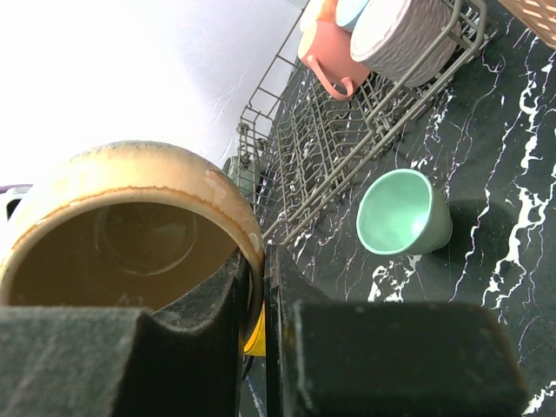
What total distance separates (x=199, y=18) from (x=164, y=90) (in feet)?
0.639

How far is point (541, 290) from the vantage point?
24.8cm

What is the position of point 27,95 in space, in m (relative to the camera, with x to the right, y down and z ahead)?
(-0.557, -0.258, 0.748)

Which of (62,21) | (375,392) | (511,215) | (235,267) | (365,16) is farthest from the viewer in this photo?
(62,21)

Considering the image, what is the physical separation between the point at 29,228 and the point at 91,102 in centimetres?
82.6

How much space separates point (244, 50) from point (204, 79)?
12.9cm

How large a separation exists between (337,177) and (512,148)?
255 mm

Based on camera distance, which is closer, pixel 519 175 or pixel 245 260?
pixel 245 260

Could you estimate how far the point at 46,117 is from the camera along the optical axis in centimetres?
76.8

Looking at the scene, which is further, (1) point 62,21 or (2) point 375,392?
(1) point 62,21

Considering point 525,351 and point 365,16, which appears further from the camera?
point 365,16

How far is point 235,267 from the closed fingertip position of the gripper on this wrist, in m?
0.039

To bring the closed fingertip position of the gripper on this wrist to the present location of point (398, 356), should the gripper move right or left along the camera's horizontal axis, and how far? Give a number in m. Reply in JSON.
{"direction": "right", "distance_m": 0.019}

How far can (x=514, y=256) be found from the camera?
271 millimetres

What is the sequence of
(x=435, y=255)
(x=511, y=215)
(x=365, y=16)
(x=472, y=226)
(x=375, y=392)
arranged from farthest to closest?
1. (x=365, y=16)
2. (x=435, y=255)
3. (x=472, y=226)
4. (x=511, y=215)
5. (x=375, y=392)

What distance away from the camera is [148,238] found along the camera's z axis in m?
0.169

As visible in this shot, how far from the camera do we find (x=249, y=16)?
86.6 cm

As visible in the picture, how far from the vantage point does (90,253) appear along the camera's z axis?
0.154m

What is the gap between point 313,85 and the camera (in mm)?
730

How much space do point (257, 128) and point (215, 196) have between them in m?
0.835

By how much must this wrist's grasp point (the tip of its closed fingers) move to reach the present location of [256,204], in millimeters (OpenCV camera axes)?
(-44, -34, 661)

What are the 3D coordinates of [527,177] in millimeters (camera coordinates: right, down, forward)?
(207, -28, 281)

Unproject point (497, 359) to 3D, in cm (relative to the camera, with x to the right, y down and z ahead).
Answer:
(2.0, 1.3, 3.1)

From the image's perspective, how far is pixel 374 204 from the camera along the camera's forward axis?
36.5cm

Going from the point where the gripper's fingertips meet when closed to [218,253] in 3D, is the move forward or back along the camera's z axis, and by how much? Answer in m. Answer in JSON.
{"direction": "forward", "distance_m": 0.021}

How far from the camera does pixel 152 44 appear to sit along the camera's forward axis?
807 millimetres

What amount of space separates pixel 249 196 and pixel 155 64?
391mm
